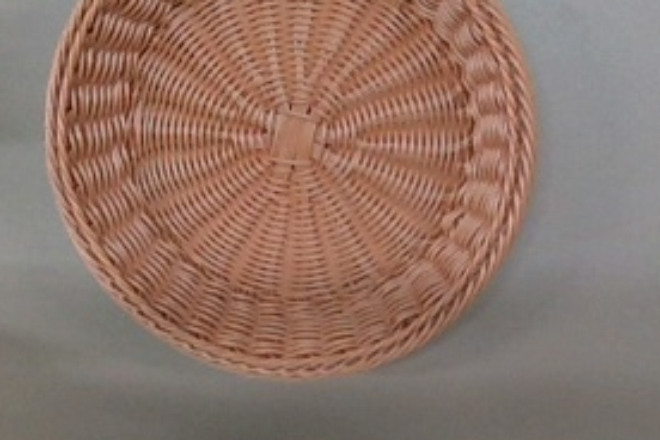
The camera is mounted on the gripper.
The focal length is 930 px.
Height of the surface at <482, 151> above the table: 1.1 inches
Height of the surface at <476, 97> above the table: 1.0 inches
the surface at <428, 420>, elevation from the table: 0.0 inches
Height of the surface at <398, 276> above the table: 0.8 inches
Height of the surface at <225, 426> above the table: 0.0 inches
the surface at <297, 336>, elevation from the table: 1.4 inches
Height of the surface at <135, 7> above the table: 1.4 inches
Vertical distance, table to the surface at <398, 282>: 0.9 inches
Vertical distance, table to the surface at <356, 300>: 0.8 inches
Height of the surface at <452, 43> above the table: 0.8 inches
